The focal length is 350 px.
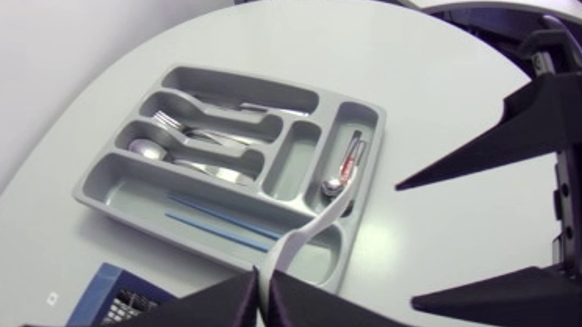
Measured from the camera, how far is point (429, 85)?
570 millimetres

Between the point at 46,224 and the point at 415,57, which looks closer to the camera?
the point at 46,224

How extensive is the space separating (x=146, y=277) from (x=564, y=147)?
16.79 inches

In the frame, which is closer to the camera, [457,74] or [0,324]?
[0,324]

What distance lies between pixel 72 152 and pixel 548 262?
0.753 meters

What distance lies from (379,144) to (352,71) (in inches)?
7.71

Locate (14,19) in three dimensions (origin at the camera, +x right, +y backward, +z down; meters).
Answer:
(-0.486, -0.456, -0.272)

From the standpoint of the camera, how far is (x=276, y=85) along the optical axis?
0.520m

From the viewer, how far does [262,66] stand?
2.064 feet

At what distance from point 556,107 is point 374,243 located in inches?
12.44

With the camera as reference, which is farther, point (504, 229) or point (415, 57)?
point (415, 57)

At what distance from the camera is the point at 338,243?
38.5cm

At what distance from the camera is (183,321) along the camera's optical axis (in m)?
0.060

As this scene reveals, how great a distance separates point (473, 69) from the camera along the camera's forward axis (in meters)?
0.594

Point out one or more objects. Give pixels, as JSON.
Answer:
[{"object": "white plastic utensil", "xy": [301, 237]}]

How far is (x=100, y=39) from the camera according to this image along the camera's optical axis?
0.678m

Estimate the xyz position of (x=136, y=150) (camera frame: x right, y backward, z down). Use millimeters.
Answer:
(-221, -477, -20)

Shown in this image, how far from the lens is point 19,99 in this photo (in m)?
0.516
